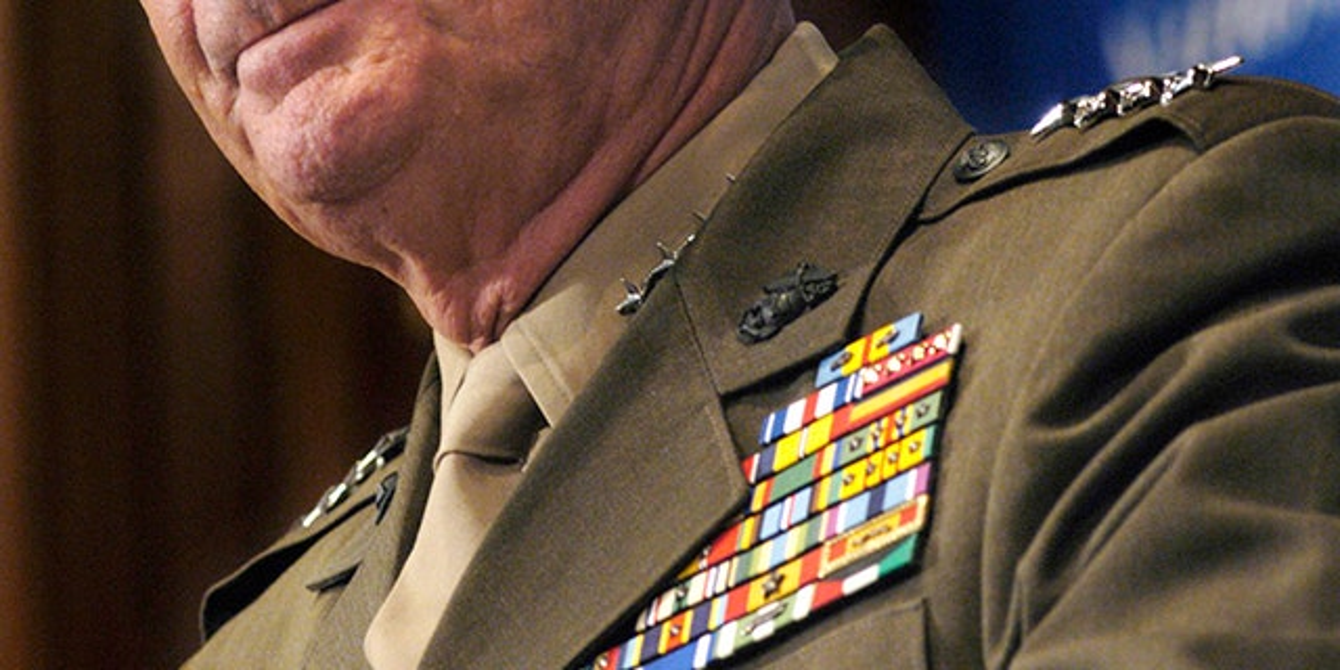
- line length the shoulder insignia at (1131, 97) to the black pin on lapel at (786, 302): 0.113 m
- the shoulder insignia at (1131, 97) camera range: 1.015 m
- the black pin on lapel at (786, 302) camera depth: 1.039 m
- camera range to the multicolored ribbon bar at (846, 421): 0.992 m
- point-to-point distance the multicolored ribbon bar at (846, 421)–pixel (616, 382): 0.085 m
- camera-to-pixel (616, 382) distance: 1.047 m
